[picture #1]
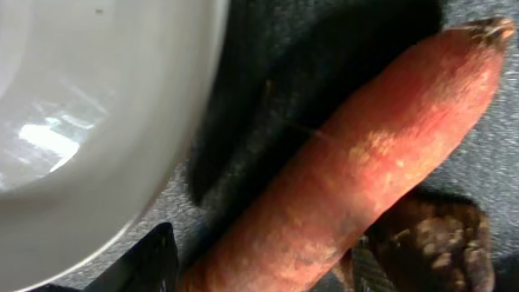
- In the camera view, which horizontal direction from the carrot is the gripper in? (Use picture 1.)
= left
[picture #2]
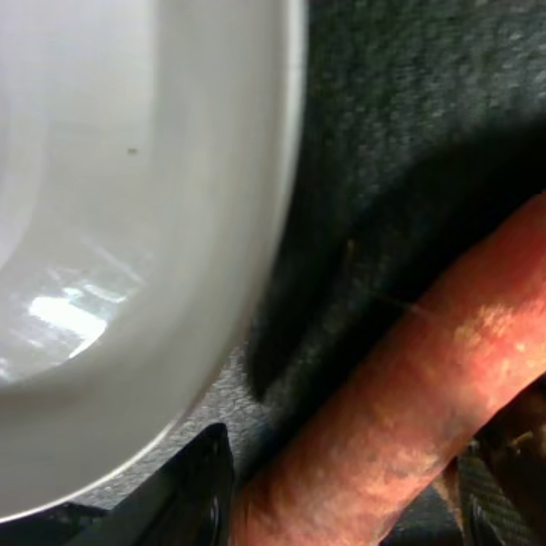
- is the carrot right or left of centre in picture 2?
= right
